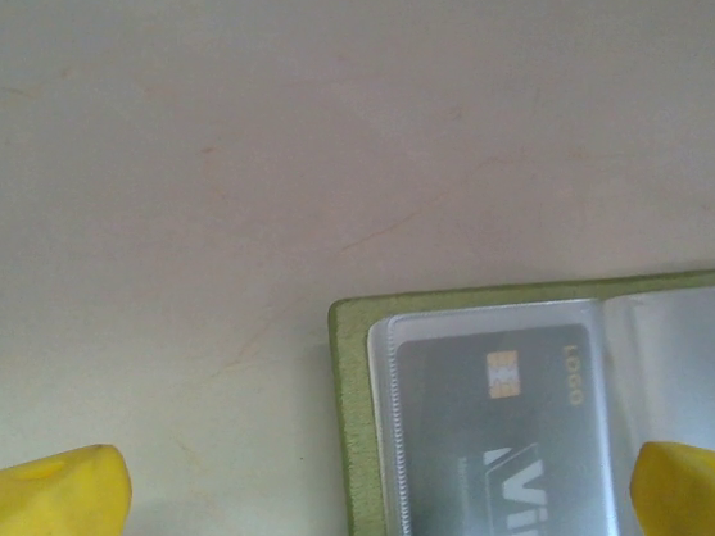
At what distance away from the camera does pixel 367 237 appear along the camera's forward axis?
0.140m

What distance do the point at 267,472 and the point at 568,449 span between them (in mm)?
77

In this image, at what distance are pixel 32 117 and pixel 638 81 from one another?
0.174 metres

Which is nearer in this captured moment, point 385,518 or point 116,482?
point 116,482

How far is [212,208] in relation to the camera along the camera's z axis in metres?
0.137

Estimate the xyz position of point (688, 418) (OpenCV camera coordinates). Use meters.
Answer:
(0.098, 0.045, 0.144)

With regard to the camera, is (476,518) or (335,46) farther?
(335,46)

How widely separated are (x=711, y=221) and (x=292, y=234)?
0.420ft

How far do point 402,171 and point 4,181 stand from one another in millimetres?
104

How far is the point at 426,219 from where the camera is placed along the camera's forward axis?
14.2 centimetres

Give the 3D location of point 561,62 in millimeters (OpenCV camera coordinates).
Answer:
(62, -62, 152)

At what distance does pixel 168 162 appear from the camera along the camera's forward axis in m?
0.137

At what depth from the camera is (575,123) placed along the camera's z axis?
0.151 meters

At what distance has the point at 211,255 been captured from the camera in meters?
0.135

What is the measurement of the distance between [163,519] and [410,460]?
0.066m

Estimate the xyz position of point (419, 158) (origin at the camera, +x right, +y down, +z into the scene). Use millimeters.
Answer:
(18, -31, 144)

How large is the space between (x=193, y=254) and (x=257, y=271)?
17 millimetres

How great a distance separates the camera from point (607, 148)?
151 millimetres

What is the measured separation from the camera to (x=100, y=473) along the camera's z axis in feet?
0.285

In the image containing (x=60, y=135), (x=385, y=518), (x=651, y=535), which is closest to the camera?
(x=651, y=535)

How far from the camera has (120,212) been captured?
13.4cm

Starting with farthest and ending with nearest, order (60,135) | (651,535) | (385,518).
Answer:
(60,135), (385,518), (651,535)
